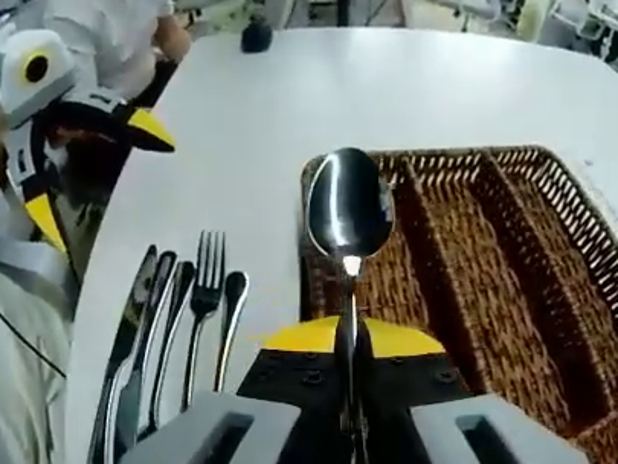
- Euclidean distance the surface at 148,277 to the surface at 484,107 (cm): 47.0
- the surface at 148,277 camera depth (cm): 25.1
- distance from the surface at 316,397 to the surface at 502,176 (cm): 25.1
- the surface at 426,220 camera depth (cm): 22.3
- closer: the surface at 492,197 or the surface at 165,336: surface at 165,336
